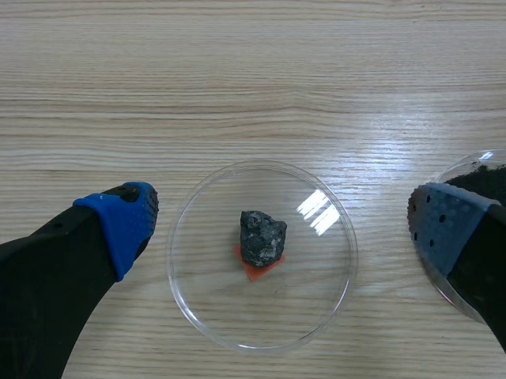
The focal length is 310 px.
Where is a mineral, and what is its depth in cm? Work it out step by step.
Location: (262, 239)
Edges: (239, 238), (284, 240)
Apparent span = sqrt((284 - 239)^2 + (240 - 238)^2) = 45 px
Physical span: about 2.2 cm
Distance from the camera = focal length * physical span / apparent span = 310 * 2.2 / 45 = 15.2 cm
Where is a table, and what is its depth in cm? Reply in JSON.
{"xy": [253, 79], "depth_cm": 19.5}
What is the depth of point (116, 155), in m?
0.181
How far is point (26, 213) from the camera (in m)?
0.172
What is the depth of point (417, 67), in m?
0.197
